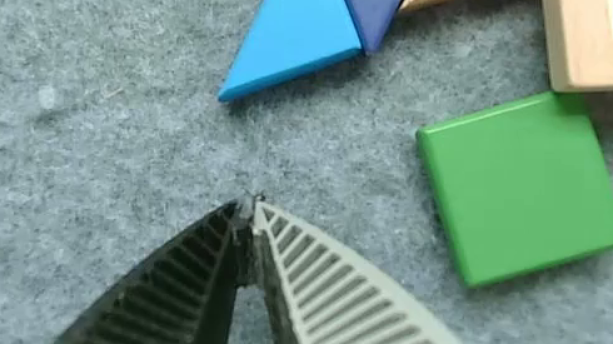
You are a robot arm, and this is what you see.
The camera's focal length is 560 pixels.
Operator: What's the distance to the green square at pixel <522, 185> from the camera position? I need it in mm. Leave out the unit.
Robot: 118
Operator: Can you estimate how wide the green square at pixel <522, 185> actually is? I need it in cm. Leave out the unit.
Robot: 3.5
